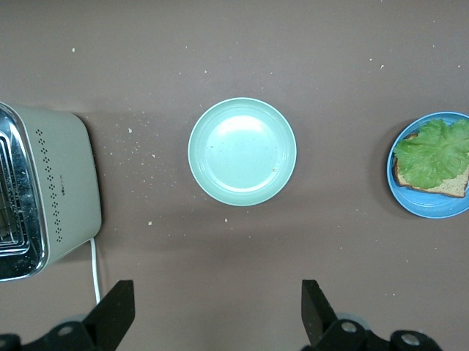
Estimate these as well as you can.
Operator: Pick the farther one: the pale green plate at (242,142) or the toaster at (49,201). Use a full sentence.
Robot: Of the pale green plate at (242,142) and the toaster at (49,201), the one sitting further away is the pale green plate.
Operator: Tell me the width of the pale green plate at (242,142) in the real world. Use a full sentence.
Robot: The pale green plate at (242,142) has a width of 19.6 centimeters.
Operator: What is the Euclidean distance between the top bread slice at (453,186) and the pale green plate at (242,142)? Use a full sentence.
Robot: As the crow flies, the top bread slice at (453,186) to the pale green plate at (242,142) is 39.9 centimeters.
